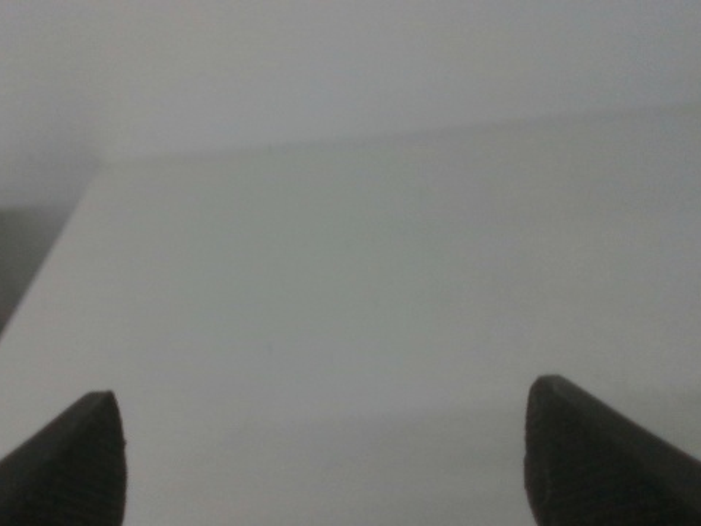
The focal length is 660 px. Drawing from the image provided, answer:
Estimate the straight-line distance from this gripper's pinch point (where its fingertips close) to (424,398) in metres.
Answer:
0.220

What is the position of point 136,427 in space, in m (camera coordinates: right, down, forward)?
(-0.108, 0.083, 0.328)

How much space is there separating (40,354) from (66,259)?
0.381 feet

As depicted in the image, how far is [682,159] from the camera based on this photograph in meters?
0.547

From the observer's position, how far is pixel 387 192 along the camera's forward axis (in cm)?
54.3

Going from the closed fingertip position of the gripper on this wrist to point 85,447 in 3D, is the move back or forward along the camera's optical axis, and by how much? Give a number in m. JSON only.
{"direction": "back", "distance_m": 0.022}

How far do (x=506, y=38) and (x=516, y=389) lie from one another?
0.381m

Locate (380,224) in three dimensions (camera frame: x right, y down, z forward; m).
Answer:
(0.022, -0.029, 0.494)

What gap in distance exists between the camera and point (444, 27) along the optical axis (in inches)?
23.38

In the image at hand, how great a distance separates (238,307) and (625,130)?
0.401 metres

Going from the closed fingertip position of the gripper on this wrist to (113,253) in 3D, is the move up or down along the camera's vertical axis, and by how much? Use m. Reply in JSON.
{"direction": "up", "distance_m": 0.036}

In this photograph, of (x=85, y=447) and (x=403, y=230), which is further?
(x=403, y=230)

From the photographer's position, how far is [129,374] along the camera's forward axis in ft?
1.189

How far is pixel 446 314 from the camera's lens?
0.392m

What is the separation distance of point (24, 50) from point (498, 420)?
1.669ft

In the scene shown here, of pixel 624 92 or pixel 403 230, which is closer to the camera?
pixel 403 230

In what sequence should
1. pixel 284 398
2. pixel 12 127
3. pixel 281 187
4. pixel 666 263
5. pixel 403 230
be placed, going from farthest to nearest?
pixel 12 127
pixel 281 187
pixel 403 230
pixel 666 263
pixel 284 398

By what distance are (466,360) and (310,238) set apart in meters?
0.171

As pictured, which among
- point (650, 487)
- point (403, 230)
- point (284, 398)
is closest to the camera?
point (650, 487)

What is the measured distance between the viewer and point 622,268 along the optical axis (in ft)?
1.375

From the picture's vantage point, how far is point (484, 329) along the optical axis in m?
0.377

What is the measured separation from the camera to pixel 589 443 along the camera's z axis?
3.79 inches

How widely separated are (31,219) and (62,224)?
0.030m

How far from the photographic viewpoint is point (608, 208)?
19.31 inches

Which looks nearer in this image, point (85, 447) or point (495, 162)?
point (85, 447)

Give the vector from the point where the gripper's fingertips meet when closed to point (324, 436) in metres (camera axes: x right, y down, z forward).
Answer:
(-0.010, 0.054, 0.196)

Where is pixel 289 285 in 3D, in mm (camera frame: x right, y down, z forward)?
(-39, 15, 428)
